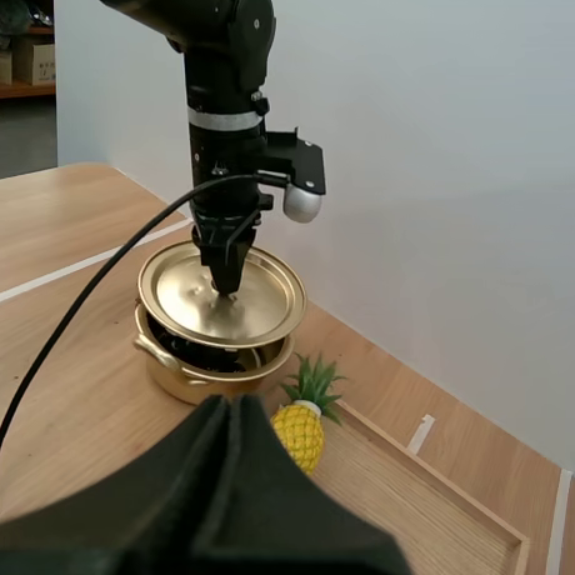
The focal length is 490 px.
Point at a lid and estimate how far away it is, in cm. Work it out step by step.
Location: (250, 318)
Opposite edges: (139, 288), (305, 304)
Size in the image = √((305 - 139)² + (304 - 288)²) = 167 px
Real size ≈ 16.7 cm
Distance from the camera = focal length · real size / size in the image = 490 · 16.7 / 167 = 49.0 cm
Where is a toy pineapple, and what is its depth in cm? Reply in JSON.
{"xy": [298, 421], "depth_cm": 42.9}
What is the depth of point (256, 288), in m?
0.519
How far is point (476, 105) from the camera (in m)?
0.484
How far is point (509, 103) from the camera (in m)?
0.467
